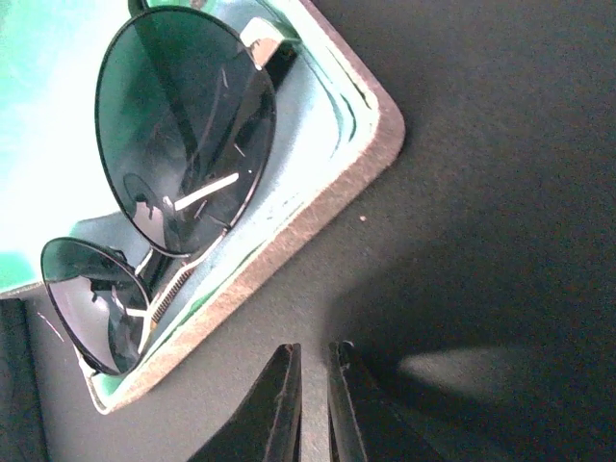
Has the point at x=423, y=387 got more than 140 millimetres of space between it and the camera? True or false?
Answer:
false
Tell me the distance from the camera to the point at x=498, y=400.
Answer:
75 millimetres
Figure out whether the point at x=579, y=298 or the point at x=140, y=201 is nearer the camera.
Answer:
the point at x=579, y=298
Quick one: how much further out is the point at x=105, y=62 than the point at x=567, y=162?
Answer:
27 millimetres
I need the actual distance from the point at x=567, y=162 to the point at x=579, y=298, not the on-screen one.
Answer:
24 millimetres
What's the camera's distance to the point at x=389, y=397?
Answer:
90 millimetres
